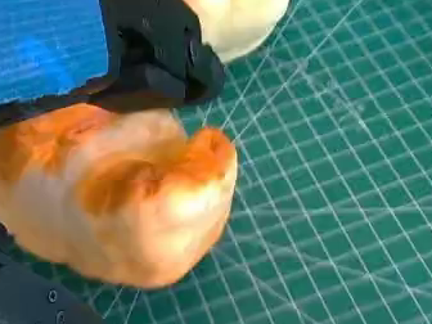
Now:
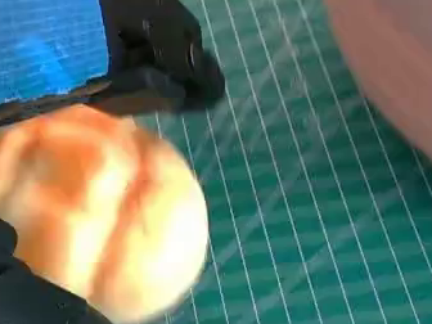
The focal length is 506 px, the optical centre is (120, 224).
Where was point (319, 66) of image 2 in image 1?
out of view
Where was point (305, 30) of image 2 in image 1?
out of view
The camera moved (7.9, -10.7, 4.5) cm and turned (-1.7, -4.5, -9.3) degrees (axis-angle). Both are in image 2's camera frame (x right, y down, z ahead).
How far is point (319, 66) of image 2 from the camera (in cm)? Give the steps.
Match in image 1: out of view, so can't triangulate
Depth by eye ≈ 19.9 cm
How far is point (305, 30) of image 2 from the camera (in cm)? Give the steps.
Match in image 1: out of view, so can't triangulate
Depth by eye ≈ 20.6 cm
